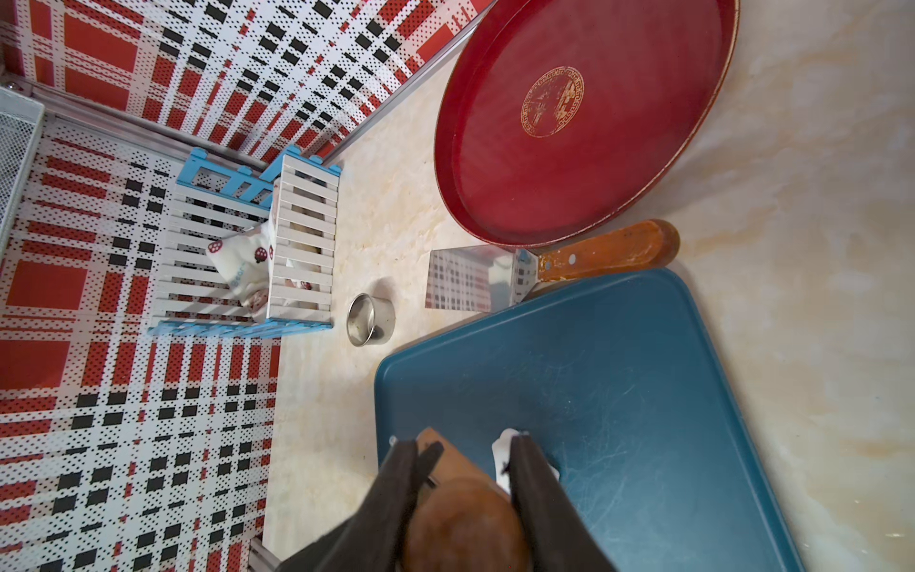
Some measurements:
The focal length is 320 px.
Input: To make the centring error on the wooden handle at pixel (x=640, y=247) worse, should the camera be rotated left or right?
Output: left
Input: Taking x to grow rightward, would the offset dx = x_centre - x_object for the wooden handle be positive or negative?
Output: negative
